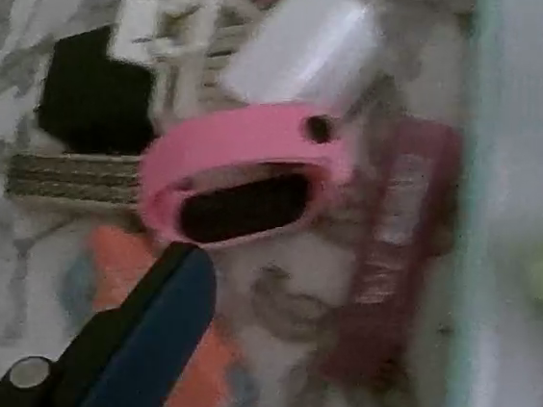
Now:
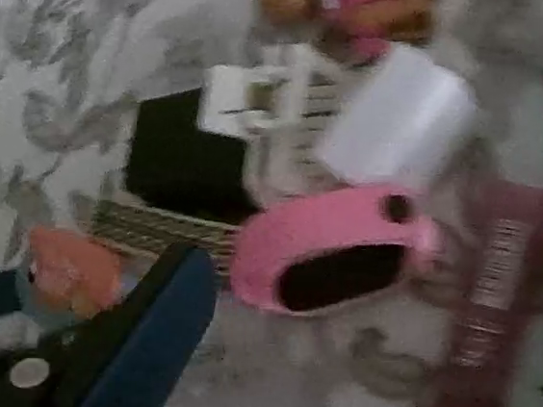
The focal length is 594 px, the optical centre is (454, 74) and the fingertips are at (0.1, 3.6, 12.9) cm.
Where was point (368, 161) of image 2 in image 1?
[273, 84]
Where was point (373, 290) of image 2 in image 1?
[277, 225]
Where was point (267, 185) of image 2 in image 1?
[172, 115]
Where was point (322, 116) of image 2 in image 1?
[231, 52]
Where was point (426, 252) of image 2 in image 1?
[337, 181]
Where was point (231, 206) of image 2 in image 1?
[139, 139]
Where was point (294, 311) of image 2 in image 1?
[196, 242]
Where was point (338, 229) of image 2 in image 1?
[239, 148]
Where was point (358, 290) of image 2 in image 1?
[262, 224]
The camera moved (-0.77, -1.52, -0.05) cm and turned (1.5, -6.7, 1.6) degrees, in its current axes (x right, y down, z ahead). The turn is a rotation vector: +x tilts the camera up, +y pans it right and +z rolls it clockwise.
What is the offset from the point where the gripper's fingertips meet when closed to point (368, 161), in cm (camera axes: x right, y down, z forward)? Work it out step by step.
In image 1: (273, 84)
Lens distortion: small
With the camera's turn undone = (273, 84) rotated by (-1.5, 6.7, -1.6) degrees = (347, 103)
Shift in y = 103 - 161 = -58 px
Pixels from centre = 103 - 74 = 29 px
Depth = (focal length · move down - pixels from centre · move ahead) / shift = (594 · (-1.52) - 29 · (-0.05)) / (-58) = (-902.88 - (-1.45)) / (-58) = -901.43 / (-58) = 15.5 cm
Right of the camera = (x - centre x) · depth / focal length = (368 - 454) · 15.5 / 594 = -2.2 cm
Down from the camera = (y - centre y) · depth / focal length = (161 - 74) · 15.5 / 594 = 2.3 cm
Offset = (right, down, depth) - fingertips = (-2.2, 2.3, 15.5) - (0.1, 3.6, 12.9) = (-2.3, -1.3, 2.6) cm
Between the fingers? no
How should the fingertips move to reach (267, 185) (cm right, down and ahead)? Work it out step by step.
In image 1: (172, 115)
Lens distortion: large, but it mostly cancels out here
With the camera's turn undone = (172, 115) rotated by (-1.5, 6.7, -1.6) degrees = (254, 135)
Shift in y = 135 - 185 = -50 px
Pixels from centre = 135 - 74 = 61 px
Depth = (focal length · move down - pixels from centre · move ahead) / shift = (594 · (-1.52) - 61 · (-0.05)) / (-50) = (-902.88 - (-3.05)) / (-50) = -899.83 / (-50) = 18.0 cm
Right of the camera ≈ -6.0 cm
Down from the camera ≈ 3.5 cm
Offset = (right, down, depth) - fingertips = (-6.0, 3.5, 18.0) - (0.1, 3.6, 12.9) = (-6.1, -0.1, 5.1) cm
Between the fingers? no
